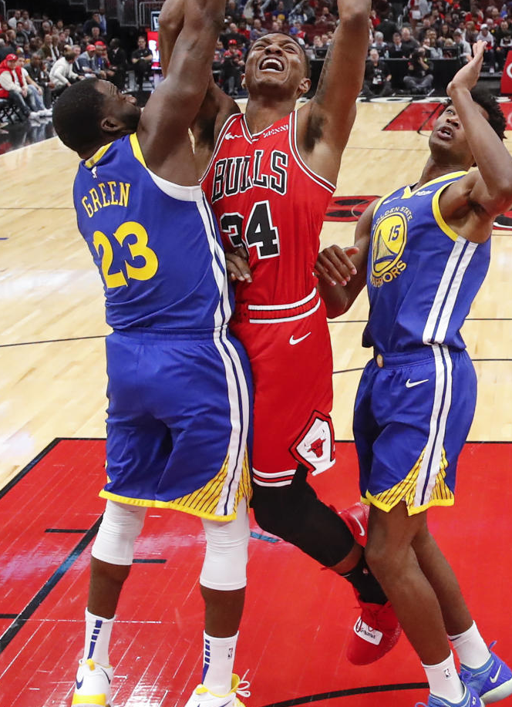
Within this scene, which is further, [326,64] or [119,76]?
[119,76]

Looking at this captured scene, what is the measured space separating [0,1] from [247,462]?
21329 millimetres

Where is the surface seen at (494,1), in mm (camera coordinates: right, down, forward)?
(5608, -8283, 25929)

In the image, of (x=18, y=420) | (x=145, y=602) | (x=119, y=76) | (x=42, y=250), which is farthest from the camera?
(x=119, y=76)

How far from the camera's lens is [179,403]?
3139 mm

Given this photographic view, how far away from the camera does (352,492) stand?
501cm

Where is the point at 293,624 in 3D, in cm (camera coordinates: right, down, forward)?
(13, 94, 395)

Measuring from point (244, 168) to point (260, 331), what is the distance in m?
0.49

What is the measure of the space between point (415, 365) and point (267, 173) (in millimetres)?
707

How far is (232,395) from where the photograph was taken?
3.17 m

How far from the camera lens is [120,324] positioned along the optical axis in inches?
128

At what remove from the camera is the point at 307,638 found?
12.7 ft

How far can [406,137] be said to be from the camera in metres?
15.6

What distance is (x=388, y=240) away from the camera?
11.0 ft

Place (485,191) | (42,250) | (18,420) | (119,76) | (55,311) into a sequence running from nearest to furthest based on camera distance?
(485,191) → (18,420) → (55,311) → (42,250) → (119,76)

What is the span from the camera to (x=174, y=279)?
3.14m

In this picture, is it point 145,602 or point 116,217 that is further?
point 145,602

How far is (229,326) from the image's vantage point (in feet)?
11.0

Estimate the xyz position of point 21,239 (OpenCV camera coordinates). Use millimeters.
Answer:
(-2112, -1032, 10209)

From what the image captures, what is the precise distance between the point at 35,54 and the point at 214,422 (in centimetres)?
1732

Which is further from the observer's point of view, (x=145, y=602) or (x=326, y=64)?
(x=145, y=602)

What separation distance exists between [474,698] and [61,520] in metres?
2.14

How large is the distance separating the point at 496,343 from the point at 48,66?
572 inches
